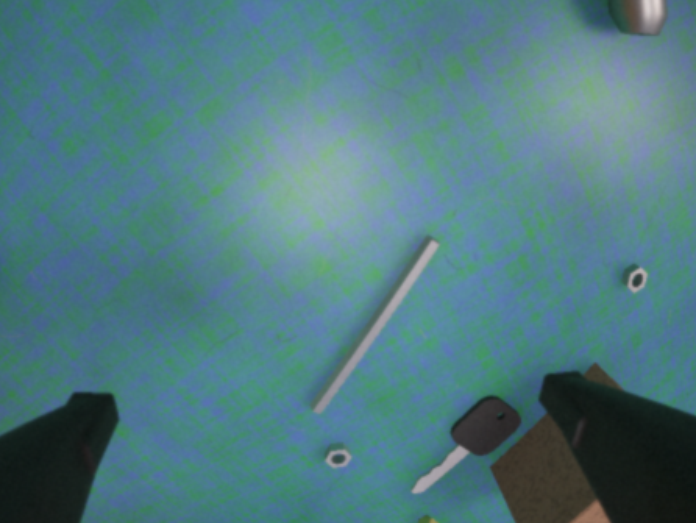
The gap from the gripper tips to the box at [551, 490] is around 13.2 cm.
Between the nut at [337, 450] and the driver bit at [376, 323], the end-of-arm tool is nearest to the driver bit.
On the wrist cam picture, the key at [475, 436] is away from where the fingers aim, vertically, by 7.2 cm down.
With the gripper as reference, the nut at [637, 280] sits to the right.
Along the tool axis, the key at [475, 436] sits beyond the tool tip by 7.4 cm.
Along the gripper's pointing direction, the nut at [637, 280] lies ahead of the fingertips by 7.1 cm.
